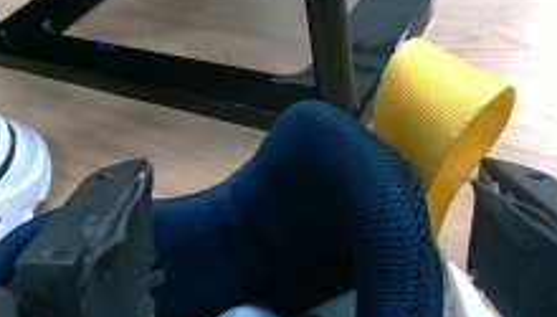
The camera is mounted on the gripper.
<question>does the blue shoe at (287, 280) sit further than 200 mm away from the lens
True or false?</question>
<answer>False.</answer>
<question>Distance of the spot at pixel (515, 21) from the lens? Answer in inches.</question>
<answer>Roughly 11.7 in.</answer>
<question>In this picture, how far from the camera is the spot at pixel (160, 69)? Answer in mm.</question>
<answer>Roughly 298 mm.</answer>
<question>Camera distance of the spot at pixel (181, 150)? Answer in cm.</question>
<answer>Roughly 26.6 cm.</answer>
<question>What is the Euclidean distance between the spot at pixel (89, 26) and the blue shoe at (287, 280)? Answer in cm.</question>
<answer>Roughly 28.8 cm.</answer>
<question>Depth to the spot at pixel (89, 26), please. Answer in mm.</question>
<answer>Roughly 370 mm.</answer>
